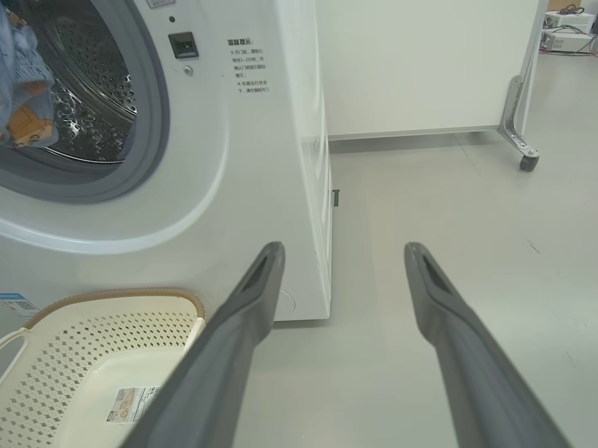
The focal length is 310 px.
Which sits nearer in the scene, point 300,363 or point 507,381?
point 507,381

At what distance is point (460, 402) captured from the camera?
5.9cm

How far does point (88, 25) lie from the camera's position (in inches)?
22.41

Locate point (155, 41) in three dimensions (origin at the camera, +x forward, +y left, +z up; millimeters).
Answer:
(297, 129, 165)

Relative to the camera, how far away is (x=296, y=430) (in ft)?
1.41

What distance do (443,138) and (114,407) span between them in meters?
1.23

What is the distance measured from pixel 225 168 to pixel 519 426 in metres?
0.34

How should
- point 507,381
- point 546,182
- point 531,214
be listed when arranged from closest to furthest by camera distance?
point 507,381 → point 531,214 → point 546,182

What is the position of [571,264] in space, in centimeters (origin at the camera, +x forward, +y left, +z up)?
(57.7, -57.9, -8.3)

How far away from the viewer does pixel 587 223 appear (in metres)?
0.66

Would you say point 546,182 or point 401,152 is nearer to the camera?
point 546,182

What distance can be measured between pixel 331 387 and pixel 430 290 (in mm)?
458

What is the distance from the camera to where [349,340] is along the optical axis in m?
0.53

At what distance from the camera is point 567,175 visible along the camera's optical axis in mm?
825

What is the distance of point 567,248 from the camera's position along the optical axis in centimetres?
61.0

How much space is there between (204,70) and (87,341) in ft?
1.65

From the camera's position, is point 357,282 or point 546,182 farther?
point 546,182

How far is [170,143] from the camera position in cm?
36.3

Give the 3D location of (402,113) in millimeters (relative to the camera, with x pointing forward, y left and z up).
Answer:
(974, -329, 355)

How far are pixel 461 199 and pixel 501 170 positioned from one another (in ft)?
0.72

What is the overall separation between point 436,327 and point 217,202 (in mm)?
334

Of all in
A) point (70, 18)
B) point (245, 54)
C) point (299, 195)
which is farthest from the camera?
point (70, 18)

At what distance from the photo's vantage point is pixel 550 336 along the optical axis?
0.47 meters
